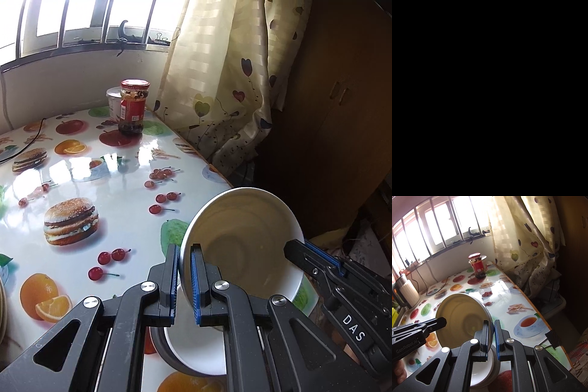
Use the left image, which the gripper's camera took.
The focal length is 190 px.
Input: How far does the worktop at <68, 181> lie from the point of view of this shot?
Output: about 28.1 centimeters
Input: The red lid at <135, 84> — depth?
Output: about 33.7 centimeters
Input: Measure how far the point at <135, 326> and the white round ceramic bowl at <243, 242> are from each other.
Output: about 13.3 centimeters
